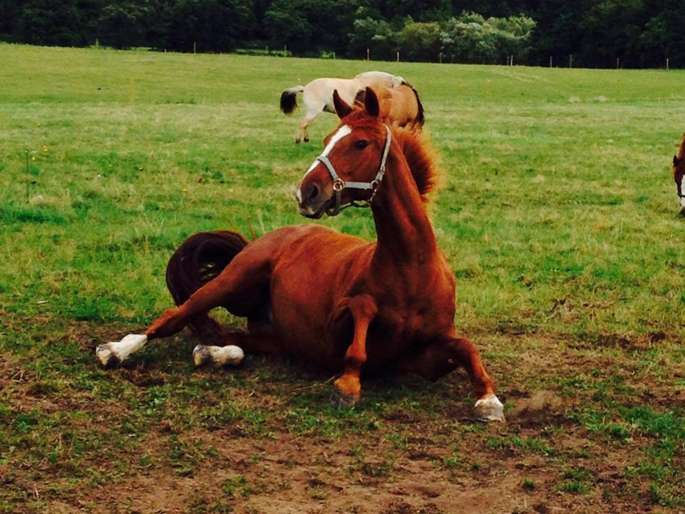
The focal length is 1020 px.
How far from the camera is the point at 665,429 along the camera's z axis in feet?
18.0

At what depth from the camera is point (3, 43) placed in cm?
6296

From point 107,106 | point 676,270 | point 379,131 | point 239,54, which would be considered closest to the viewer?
point 379,131

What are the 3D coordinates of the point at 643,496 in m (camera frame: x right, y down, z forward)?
(1.36, 1.08, 4.62)

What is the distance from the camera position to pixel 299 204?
5.34 metres

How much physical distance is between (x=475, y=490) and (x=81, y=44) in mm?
71632

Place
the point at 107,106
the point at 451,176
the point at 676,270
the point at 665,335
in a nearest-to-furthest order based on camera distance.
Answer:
the point at 665,335
the point at 676,270
the point at 451,176
the point at 107,106

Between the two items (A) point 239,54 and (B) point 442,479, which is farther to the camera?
(A) point 239,54

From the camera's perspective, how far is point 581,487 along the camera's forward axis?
4.69 m

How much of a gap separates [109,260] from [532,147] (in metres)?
12.3

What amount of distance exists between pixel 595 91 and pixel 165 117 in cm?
2456

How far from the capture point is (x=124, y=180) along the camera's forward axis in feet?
47.6

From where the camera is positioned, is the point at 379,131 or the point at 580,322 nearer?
the point at 379,131

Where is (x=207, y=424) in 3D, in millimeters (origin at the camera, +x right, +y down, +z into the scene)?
(-727, 898, 5475)

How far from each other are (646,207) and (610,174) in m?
2.93

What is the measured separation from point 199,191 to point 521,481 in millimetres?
9627

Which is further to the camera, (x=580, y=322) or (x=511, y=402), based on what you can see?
(x=580, y=322)

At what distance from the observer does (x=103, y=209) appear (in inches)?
483

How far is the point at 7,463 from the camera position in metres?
4.83

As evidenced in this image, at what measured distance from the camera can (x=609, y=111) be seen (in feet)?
102

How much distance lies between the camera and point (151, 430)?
537cm

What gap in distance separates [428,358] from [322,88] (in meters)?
17.5

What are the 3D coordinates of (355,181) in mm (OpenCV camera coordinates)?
(71, -409, 5531)
